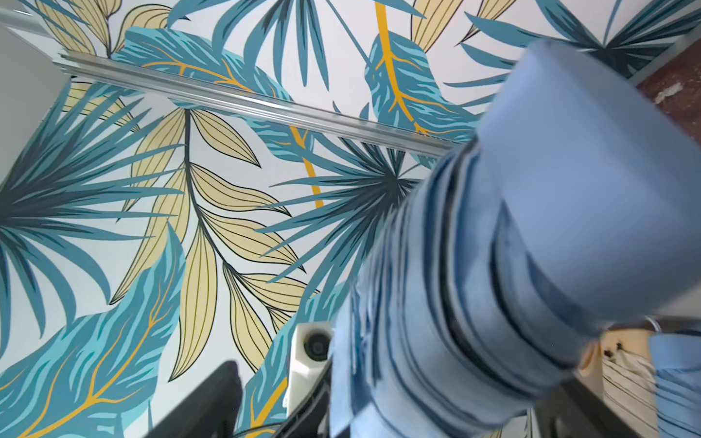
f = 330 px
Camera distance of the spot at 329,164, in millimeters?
I'd estimate 686 mm.
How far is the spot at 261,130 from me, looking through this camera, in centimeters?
69.1 cm or so.
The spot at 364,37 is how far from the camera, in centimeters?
It's 47.6 cm away.
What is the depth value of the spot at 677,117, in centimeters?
It's roughly 32.2 cm from the lens.
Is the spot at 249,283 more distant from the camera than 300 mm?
Yes
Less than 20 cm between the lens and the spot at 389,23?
No
